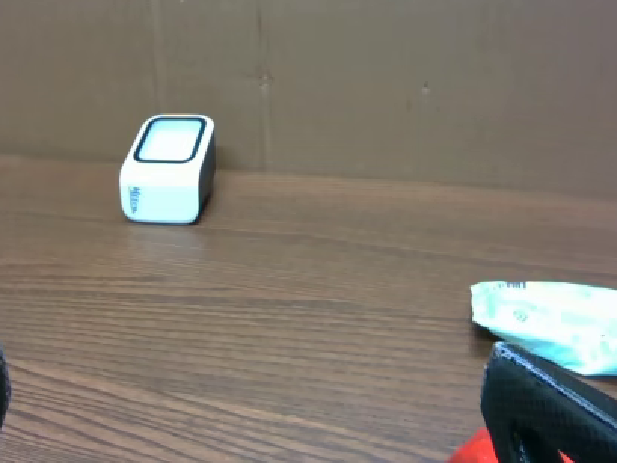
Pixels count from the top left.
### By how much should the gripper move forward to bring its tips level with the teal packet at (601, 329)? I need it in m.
Approx. 0.187 m.

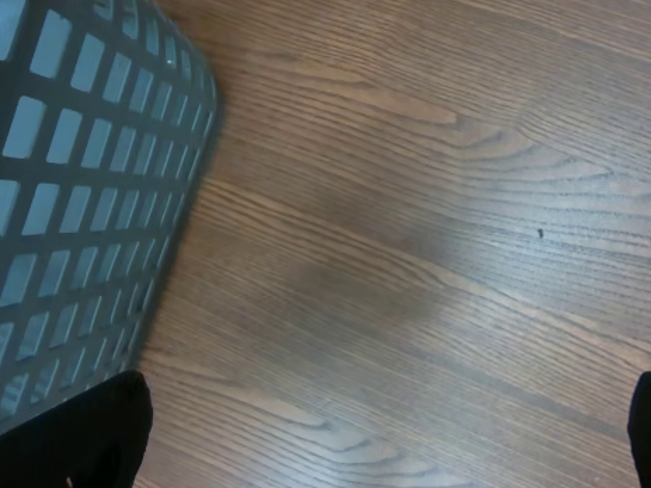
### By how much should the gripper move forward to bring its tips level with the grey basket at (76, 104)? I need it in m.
Approx. 0.153 m.

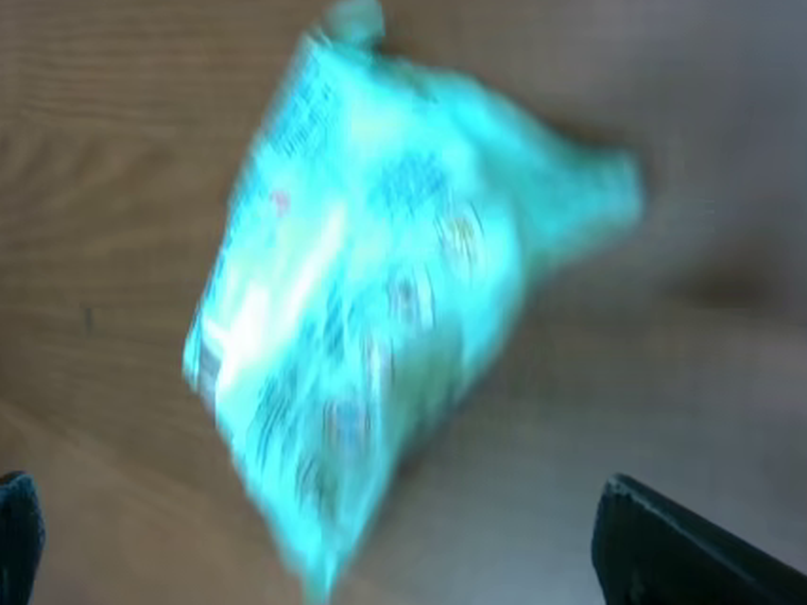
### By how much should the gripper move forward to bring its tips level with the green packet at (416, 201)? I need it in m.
Approx. 0.054 m.

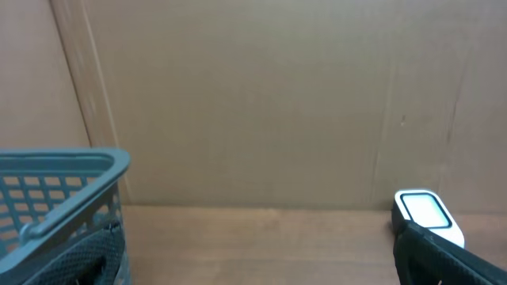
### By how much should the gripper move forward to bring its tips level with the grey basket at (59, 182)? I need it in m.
Approx. 0.249 m.

